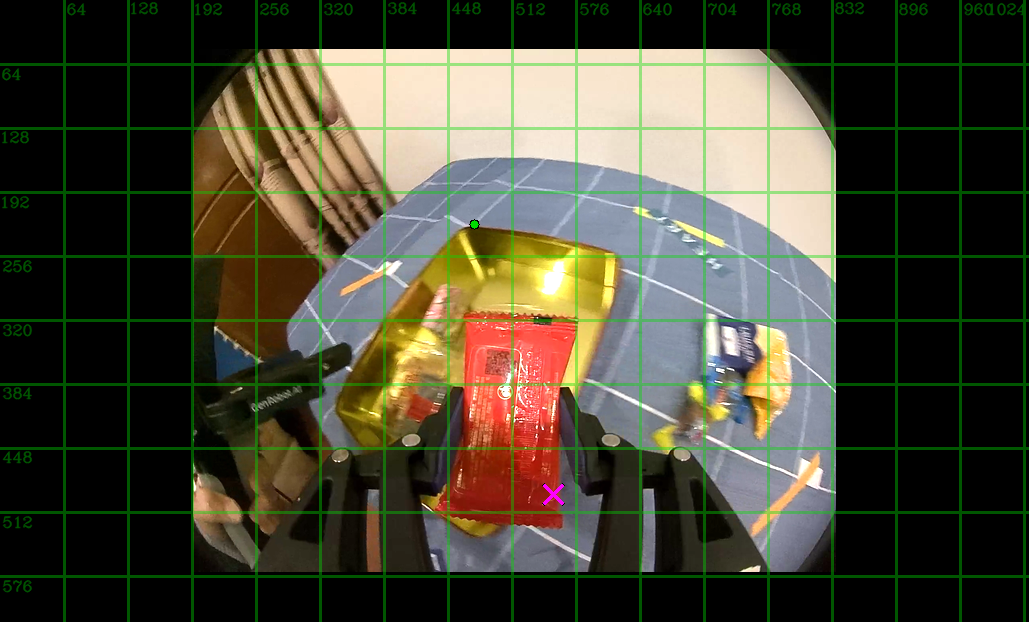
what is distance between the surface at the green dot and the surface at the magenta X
About 343 mm.
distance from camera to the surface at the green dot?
About 338 mm.
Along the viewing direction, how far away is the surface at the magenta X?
About 87 mm.
